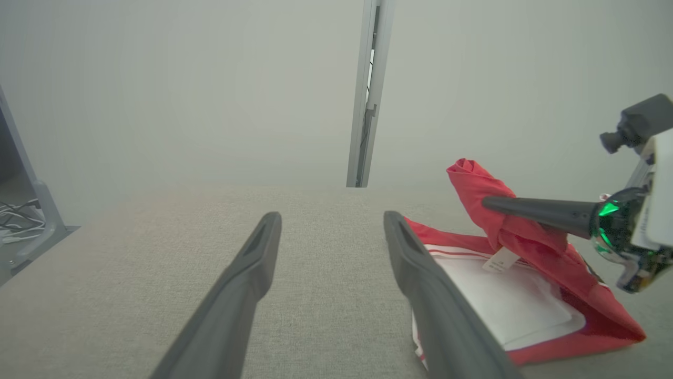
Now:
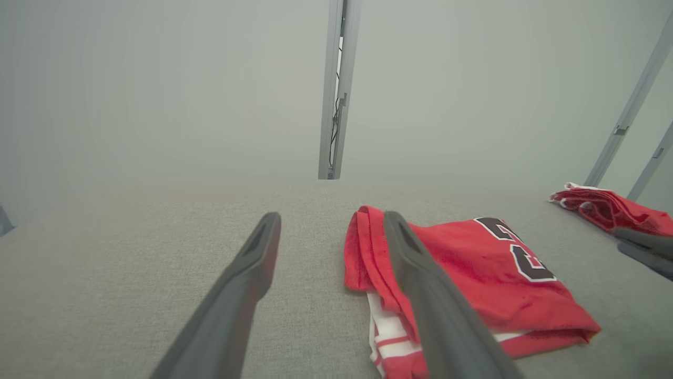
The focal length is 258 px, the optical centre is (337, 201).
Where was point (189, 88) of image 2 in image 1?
[230, 101]
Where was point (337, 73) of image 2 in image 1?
[367, 87]
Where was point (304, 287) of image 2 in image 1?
[348, 287]
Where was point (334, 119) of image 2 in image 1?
[364, 129]
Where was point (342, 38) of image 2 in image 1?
[373, 50]
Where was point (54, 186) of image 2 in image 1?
[104, 190]
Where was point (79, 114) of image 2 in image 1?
[131, 125]
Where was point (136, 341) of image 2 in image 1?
hidden
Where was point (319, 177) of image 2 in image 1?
[348, 185]
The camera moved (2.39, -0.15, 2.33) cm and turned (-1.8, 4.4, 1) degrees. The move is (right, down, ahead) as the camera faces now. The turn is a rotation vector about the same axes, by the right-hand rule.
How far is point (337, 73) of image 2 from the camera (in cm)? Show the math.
Match in image 1: (367, 87)
Lens distortion: small
Without the rotation = (367, 87) rotated by (1.8, -4.4, -1) degrees = (345, 78)
Shift in x = 345 - 337 = 8 px, too small to triangulate
Estimated depth ≈ 68.1 cm
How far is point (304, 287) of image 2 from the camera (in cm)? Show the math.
Match in image 1: (348, 287)
Lens distortion: small
Without the rotation = (348, 287) rotated by (1.8, -4.4, -1) degrees = (330, 278)
Shift in x = 330 - 304 = 26 px
Pixels from centre = 330 - 337 = -7 px
Depth = (focal length × move right - pixels from centre × move ahead) / shift = (258 × 2.39 - (-7) × 2.33) / 26 = (616.62 - (-16.31)) / 26 = 632.93 / 26 = 24.3 cm
